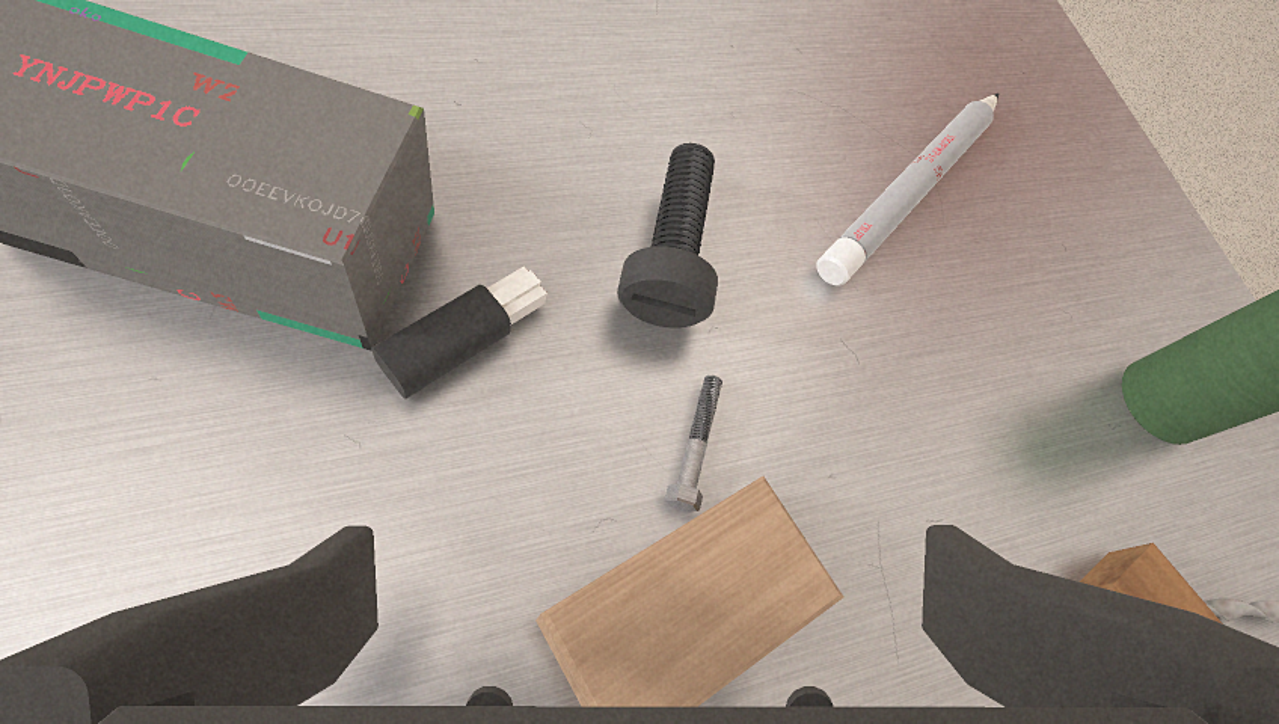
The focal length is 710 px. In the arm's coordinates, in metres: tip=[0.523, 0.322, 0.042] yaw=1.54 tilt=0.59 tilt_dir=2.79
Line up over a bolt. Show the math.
Bolt: at (696, 450)
Going straight down, the gripper lands at: (613, 603)
Offset right in the image ≈ 0.027 m
Offset up in the image ≈ 0.045 m
Image right, in the arm's axes = (cos(yaw), sin(yaw)) = (cos(1.54), sin(1.54)) = (0.031, 1.000)
Image up, in the arm's axes = (-sin(yaw), cos(yaw)) = (-1.000, 0.031)
Move = offset right × image right + offset up × image up = 0.027 × (0.031, 1.000) + 0.045 × (-1.000, 0.031) = (-0.044, 0.028) m
Target = tip + move = (0.523, 0.322) + (-0.044, 0.028) = (0.479, 0.350) m
Length of the move = √((-0.044)² + 0.028²) = 0.052 m
Lined up before moving (within 0.02 m)? 0.052 ≥ 0.02, so no
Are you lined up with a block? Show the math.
Block: at (691, 607)
Going straight down, the gripper lands at: (613, 603)
Offset right in the image ≈ 0.020 m
Offset up in the image ≈ 0.000 m
Image right, in the arm's axes = (cos(yaw), sin(yaw)) = (cos(1.54), sin(1.54)) = (0.031, 1.000)
Image up, in the arm's axes = (-sin(yaw), cos(yaw)) = (-1.000, 0.031)
Move = offset right × image right + offset up × image up = 0.020 × (0.031, 1.000) + 0.000 × (-1.000, 0.031) = (0.001, 0.020) m
Target = tip + move = (0.523, 0.322) + (0.001, 0.020) = (0.524, 0.342) m
Length of the move = √(0.001² + 0.020²) = 0.02002 m
Lined up (within 0.02 m)? 0.02002 ≥ 0.02, so no
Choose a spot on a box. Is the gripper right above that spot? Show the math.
Box: at (207, 169)
Going straight down, the gripper lands at: (613, 603)
Offset right in the image ≈ -0.104 m
Offset up in the image ≈ 0.093 m
Image right, in the arm's axes = (cos(yaw), sin(yaw)) = (cos(1.54), sin(1.54)) = (0.031, 1.000)
Image up, in the arm's axes = (-sin(yaw), cos(yaw)) = (-1.000, 0.031)
Move = offset right × image right + offset up × image up = -0.104 × (0.031, 1.000) + 0.093 × (-1.000, 0.031) = (-0.096, -0.101) m
Target = tip + move = (0.523, 0.322) + (-0.096, -0.101) = (0.427, 0.221) m
Length of the move = √((-0.096)² + (-0.101)²) = 0.139 m
Lined up (within 0.02 m)? 0.139 ≥ 0.02, so no
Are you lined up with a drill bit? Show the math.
Drill bit: at (1243, 608)
Going straight down, the gripper lands at: (613, 603)
Offset right in the image ≈ 0.206 m
Offset up in the image ≈ 0.005 m
Image right, in the arm's axes = (cos(yaw), sin(yaw)) = (cos(1.54), sin(1.54)) = (0.031, 1.000)
Image up, in the arm's axes = (-sin(yaw), cos(yaw)) = (-1.000, 0.031)
Move = offset right × image right + offset up × image up = 0.206 × (0.031, 1.000) + 0.005 × (-1.000, 0.031) = (0.001, 0.206) m
Target = tip + move = (0.523, 0.322) + (0.001, 0.206) = (0.524, 0.528) m
Length of the move = √(0.001² + 0.206²) = 0.206 m
Lined up (within 0.02 m)? 0.206 ≥ 0.02, so no
